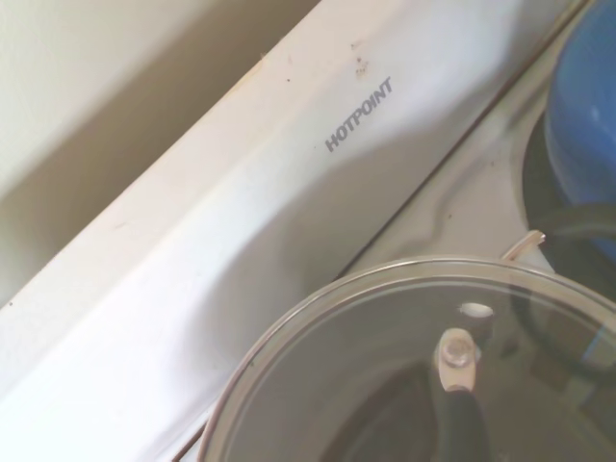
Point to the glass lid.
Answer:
[405, 376]

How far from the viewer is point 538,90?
33.1cm

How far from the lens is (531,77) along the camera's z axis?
1.100ft
